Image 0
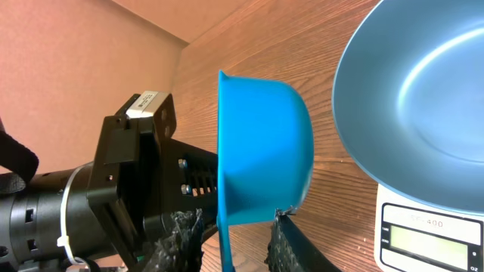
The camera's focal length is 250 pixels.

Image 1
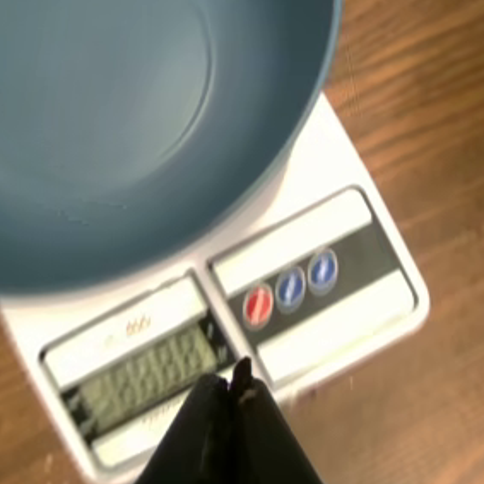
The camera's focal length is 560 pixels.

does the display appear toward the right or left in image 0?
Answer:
right
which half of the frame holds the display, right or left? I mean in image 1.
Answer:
left
